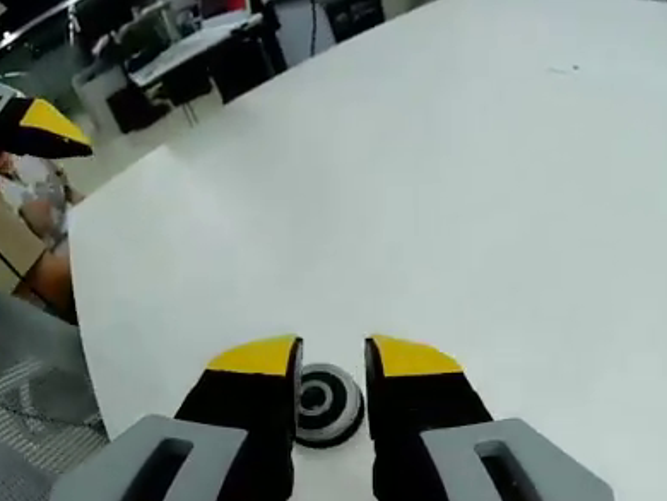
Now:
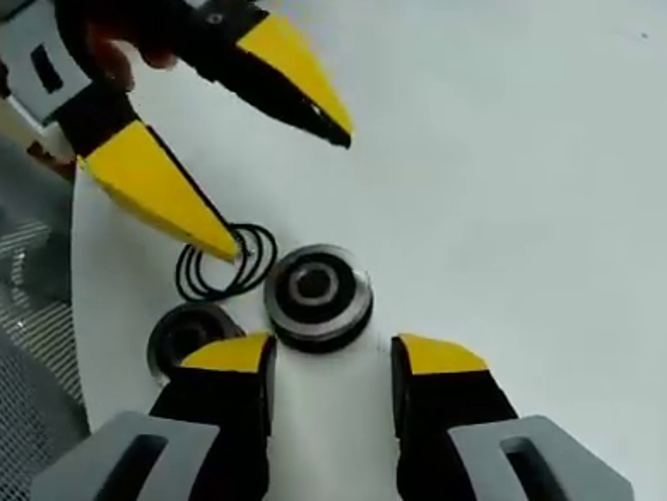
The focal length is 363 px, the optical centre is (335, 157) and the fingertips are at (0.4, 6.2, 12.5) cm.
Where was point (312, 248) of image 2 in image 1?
[306, 370]
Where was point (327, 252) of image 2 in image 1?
[319, 370]
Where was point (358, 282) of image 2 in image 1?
[348, 391]
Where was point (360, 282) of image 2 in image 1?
[350, 391]
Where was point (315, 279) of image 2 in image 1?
[313, 394]
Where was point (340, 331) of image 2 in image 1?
[338, 431]
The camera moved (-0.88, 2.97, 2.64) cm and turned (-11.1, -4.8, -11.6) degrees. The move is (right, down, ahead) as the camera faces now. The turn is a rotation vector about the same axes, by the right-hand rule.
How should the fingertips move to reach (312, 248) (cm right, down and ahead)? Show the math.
In image 1: (306, 370)
Lens distortion: too large to triangulate
Depth ≈ 14.5 cm
Right of the camera = (x - centre x) × depth / focal length = (312 - 335) × 14.5 / 363 = -0.9 cm
Down from the camera = (y - centre y) × depth / focal length = (248 - 157) × 14.5 / 363 = 3.6 cm
From the fingertips = (right, down, depth) - fingertips = (-0.9, 3.6, 14.5) - (0.4, 6.2, 12.5) = (-1.3, -2.6, 2.0) cm
Would the fingertips close on that exact spot? no
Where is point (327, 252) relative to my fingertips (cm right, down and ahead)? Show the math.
In image 1: (319, 370)
Lens distortion: too large to triangulate
Depth ≈ 14.2 cm
Right of the camera = (x - centre x) × depth / focal length = (327 - 335) × 14.2 / 363 = -0.3 cm
Down from the camera = (y - centre y) × depth / focal length = (252 - 157) × 14.2 / 363 = 3.7 cm
From the fingertips = (right, down, depth) - fingertips = (-0.3, 3.7, 14.2) - (0.4, 6.2, 12.5) = (-0.7, -2.5, 1.7) cm
Would the fingertips close on that exact spot? no
